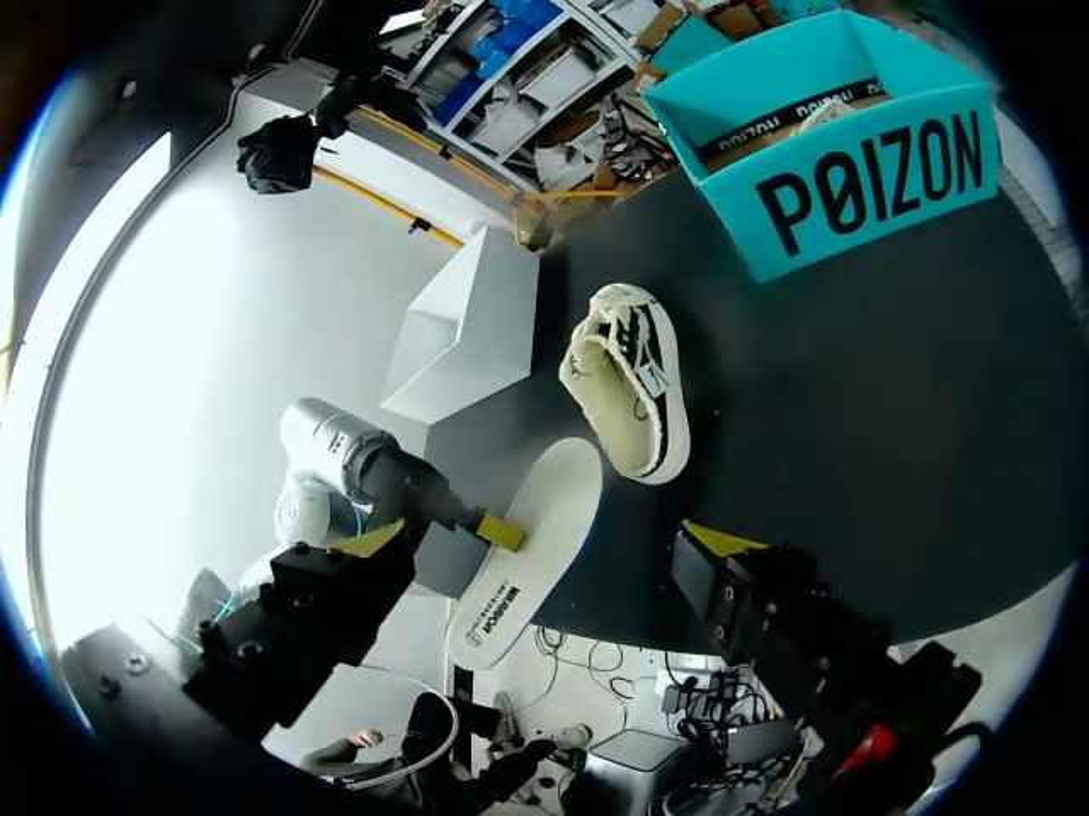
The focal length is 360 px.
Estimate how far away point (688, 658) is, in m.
0.765
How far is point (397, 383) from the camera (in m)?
0.796
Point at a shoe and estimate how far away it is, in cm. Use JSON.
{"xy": [652, 454], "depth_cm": 35.2}
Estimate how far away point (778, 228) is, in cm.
25.5
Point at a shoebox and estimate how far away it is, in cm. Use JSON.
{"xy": [800, 177], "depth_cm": 19.8}
